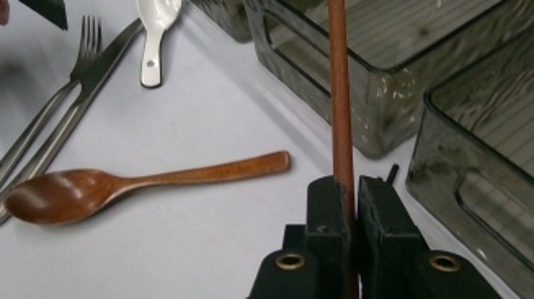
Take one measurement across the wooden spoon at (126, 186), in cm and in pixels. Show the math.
Actual size: about 18.1 cm
Edges: (5, 207), (289, 159)
Apparent size = sqrt((289 - 5)^2 + (207 - 159)^2) = 288 px
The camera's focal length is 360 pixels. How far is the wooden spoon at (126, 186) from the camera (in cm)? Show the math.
Depth = focal length * actual size / apparent size = 360 * 18.1 / 288 = 22.6 cm
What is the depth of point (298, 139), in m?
0.25
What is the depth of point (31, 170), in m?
0.26
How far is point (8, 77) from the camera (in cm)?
32.4
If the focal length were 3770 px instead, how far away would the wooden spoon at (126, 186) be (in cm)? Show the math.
Depth = focal length * actual size / apparent size = 3770 * 18.1 / 288 = 236.9 cm
